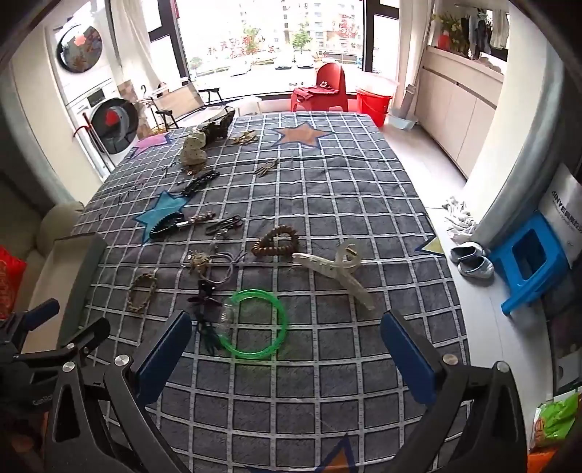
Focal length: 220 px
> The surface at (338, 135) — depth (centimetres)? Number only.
45.4
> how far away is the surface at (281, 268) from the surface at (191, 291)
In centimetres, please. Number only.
11.6
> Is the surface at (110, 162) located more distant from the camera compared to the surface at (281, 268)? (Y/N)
Y
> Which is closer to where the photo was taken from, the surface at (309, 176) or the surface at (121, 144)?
surface at (309, 176)
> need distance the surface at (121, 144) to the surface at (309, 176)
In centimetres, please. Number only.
197.7
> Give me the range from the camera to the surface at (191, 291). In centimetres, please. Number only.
25.7
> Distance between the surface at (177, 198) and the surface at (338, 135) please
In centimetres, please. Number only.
36.8
